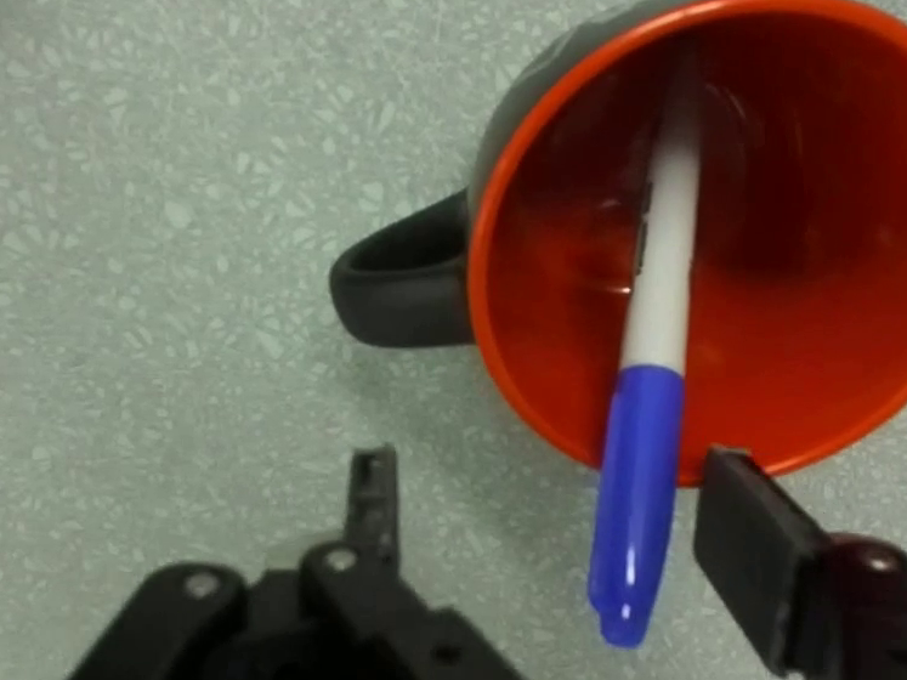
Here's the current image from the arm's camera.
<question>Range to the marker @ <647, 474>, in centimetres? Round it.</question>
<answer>About 16 centimetres</answer>
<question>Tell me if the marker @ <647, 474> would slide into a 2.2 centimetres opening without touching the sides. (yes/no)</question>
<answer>Yes</answer>
